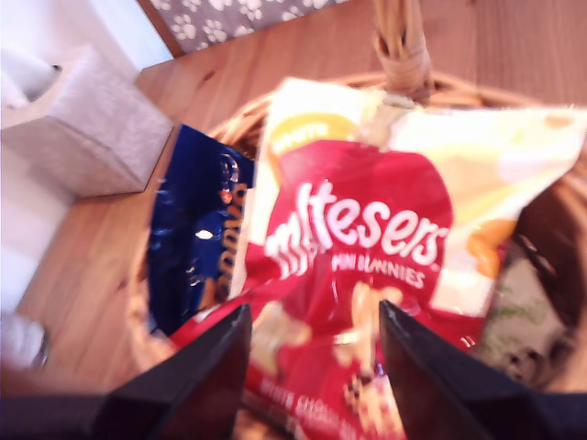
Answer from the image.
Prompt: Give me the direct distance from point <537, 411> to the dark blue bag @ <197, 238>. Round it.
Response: ~17 cm

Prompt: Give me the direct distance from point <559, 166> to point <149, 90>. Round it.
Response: ~56 cm

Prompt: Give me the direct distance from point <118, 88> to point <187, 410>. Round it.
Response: ~43 cm

